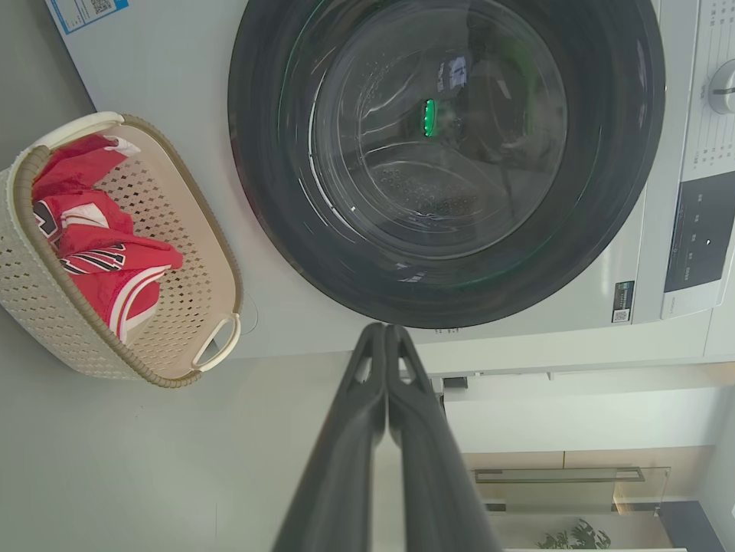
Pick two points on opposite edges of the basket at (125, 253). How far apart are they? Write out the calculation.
True span ≈ 24.3 cm
Edges: (25, 328), (202, 197)
Apparent span = √((202 − 25)² + (328 − 197)²) = 220 px
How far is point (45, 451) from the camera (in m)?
0.387
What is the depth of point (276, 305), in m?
0.608
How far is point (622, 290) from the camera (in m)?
0.530
